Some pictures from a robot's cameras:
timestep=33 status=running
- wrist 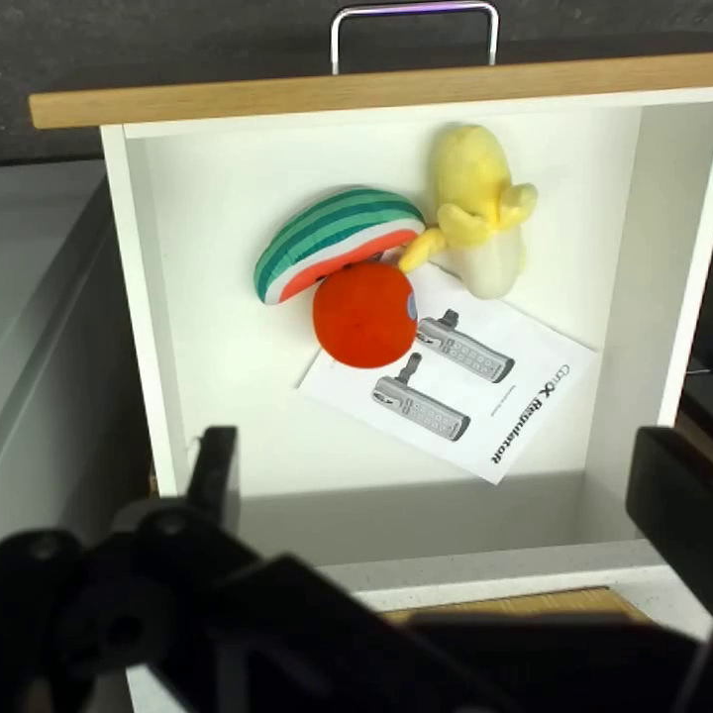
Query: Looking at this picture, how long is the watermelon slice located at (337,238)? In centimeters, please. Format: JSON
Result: {"answer_cm": 12.5}
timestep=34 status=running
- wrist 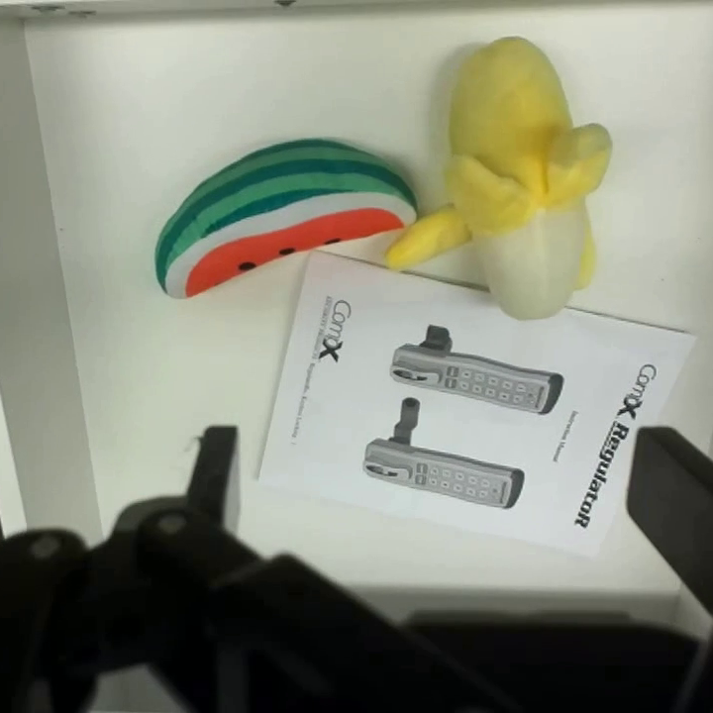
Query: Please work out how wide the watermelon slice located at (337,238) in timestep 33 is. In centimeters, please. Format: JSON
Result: {"answer_cm": 4.9}
